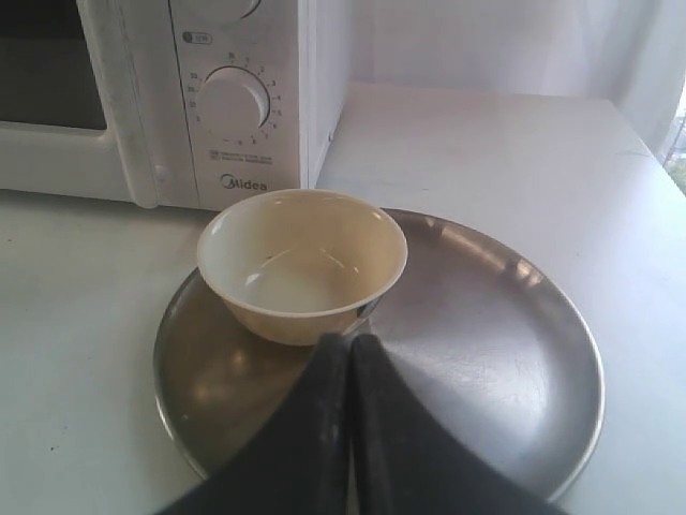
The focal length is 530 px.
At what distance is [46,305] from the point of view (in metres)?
0.350

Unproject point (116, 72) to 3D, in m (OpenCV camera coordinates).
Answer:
(-0.148, -0.106, 0.350)

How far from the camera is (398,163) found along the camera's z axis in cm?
54.7

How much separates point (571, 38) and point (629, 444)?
22.83 inches

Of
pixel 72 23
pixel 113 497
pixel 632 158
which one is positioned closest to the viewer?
pixel 113 497

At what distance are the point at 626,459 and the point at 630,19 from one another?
603mm

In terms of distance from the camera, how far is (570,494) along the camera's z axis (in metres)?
0.258

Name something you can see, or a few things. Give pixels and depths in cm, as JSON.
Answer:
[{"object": "silver tray", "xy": [482, 334], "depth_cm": 33.4}, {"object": "cream-white bowl", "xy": [302, 263], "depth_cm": 38.5}]

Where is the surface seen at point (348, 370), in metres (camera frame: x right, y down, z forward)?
(0.001, 0.026, 0.099)

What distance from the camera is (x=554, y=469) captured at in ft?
0.839

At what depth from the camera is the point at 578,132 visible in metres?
0.636

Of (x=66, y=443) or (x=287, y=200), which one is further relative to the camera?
(x=287, y=200)

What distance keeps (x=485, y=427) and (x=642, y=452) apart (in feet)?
0.274

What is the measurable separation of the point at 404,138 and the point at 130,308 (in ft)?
1.183

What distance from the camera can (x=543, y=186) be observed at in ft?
1.702

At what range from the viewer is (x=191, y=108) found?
370 millimetres

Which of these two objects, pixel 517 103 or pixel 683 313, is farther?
pixel 517 103

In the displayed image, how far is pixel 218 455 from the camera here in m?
0.257
